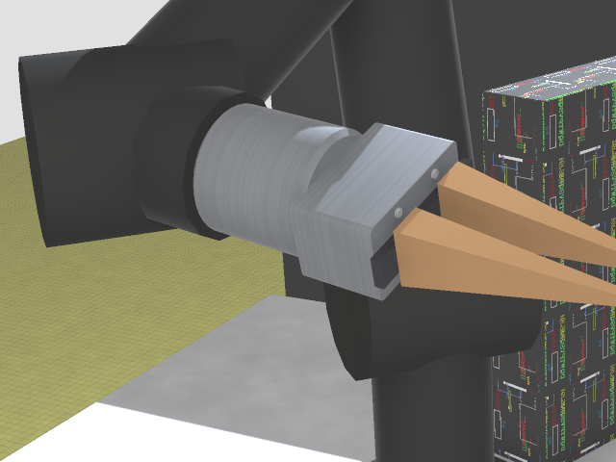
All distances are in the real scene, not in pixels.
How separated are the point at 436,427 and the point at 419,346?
0.218 feet

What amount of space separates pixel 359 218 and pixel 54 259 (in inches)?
159.88

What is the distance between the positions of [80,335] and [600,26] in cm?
290.2

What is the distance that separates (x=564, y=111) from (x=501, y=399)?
0.768 feet

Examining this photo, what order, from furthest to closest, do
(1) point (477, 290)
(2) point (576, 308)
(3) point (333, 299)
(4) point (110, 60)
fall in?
(2) point (576, 308), (3) point (333, 299), (4) point (110, 60), (1) point (477, 290)

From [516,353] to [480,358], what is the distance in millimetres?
141

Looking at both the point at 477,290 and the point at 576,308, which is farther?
the point at 576,308

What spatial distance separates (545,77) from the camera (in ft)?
3.266

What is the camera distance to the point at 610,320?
3.360ft

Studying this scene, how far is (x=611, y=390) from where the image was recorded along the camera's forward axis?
104.3 cm

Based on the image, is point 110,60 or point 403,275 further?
point 110,60

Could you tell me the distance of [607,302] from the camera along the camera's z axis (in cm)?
59.1

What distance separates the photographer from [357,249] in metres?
0.631

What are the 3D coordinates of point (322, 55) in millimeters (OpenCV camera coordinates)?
(15, -178, 1354)

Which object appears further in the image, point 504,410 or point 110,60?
point 504,410

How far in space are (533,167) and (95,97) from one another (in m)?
0.363

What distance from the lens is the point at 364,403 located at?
1.151m

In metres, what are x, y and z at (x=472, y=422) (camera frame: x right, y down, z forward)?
(0.108, 0.125, 0.877)

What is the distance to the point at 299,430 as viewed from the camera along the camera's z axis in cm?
111.0

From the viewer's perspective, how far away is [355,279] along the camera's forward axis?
645 mm

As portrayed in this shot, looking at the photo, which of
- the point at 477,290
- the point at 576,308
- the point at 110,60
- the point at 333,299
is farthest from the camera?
the point at 576,308

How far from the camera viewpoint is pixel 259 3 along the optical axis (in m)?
0.767

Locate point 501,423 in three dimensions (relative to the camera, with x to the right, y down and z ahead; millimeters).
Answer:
(150, 149, 1035)
